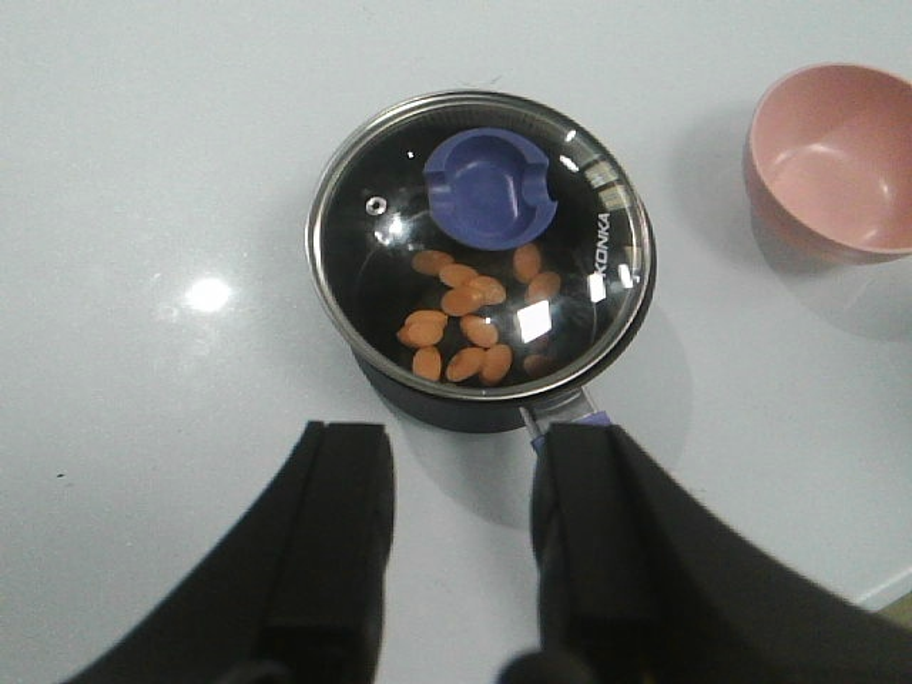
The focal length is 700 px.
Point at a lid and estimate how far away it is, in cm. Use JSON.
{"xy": [479, 238], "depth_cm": 31.0}
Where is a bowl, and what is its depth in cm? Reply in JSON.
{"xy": [828, 153], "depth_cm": 47.6}
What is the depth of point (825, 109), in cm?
46.6
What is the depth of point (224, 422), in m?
0.406
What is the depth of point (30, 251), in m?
0.443
